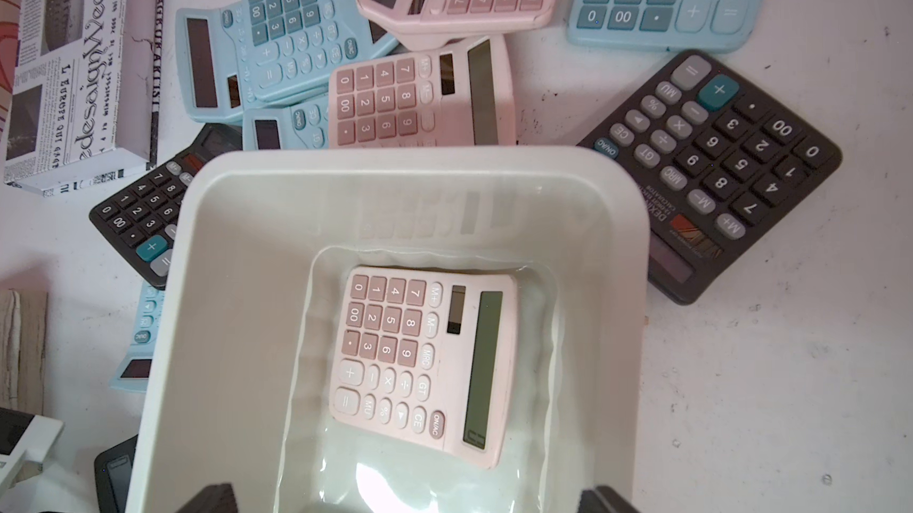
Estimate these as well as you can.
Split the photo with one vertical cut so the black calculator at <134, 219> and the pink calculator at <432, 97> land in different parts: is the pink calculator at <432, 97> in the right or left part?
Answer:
Right
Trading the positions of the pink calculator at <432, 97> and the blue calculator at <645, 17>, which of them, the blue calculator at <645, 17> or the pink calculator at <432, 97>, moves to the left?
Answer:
The blue calculator
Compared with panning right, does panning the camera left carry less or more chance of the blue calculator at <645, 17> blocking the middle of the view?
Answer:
Less
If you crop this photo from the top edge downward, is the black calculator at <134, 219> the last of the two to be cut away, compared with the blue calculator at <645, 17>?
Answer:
Yes
